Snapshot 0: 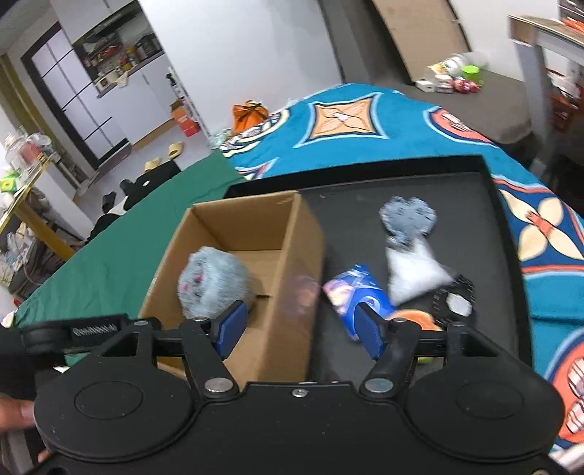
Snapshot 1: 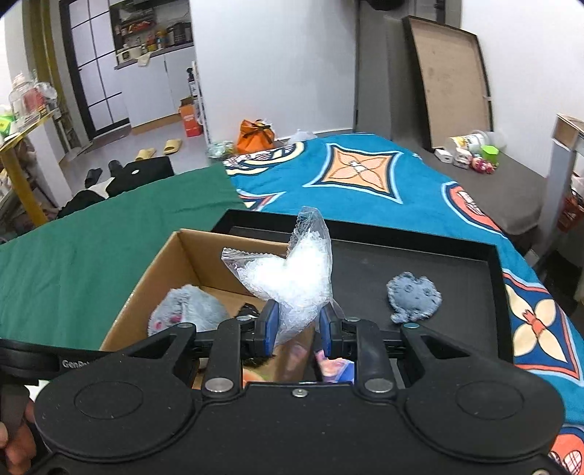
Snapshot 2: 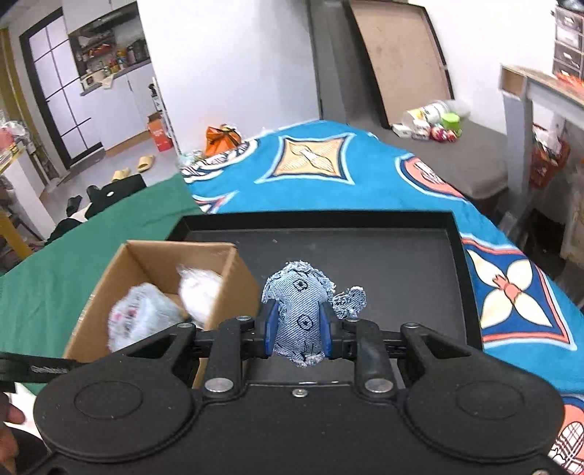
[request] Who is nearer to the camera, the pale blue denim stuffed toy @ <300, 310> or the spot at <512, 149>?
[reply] The pale blue denim stuffed toy @ <300, 310>
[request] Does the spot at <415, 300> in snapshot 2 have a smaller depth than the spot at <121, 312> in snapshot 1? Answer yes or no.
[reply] No
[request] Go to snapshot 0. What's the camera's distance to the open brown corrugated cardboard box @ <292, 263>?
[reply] 23.8 cm
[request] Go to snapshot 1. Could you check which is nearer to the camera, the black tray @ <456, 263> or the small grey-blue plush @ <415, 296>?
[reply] The small grey-blue plush
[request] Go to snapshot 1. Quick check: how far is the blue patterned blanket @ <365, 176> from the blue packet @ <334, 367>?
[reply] 37.7 cm
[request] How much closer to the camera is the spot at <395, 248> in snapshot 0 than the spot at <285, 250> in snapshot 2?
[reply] 8.1 cm
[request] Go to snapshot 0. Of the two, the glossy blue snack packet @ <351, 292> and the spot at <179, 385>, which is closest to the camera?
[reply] The spot at <179, 385>
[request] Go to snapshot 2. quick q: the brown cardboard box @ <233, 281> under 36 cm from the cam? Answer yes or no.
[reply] Yes
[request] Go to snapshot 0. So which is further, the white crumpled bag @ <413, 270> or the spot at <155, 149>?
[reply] The spot at <155, 149>
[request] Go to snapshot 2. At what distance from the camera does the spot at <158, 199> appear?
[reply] 52.2 cm
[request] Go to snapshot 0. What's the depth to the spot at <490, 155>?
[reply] 32.8 cm
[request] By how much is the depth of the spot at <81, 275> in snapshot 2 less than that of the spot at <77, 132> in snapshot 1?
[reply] 167.6 cm
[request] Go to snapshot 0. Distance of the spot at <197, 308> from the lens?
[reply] 26.6 cm
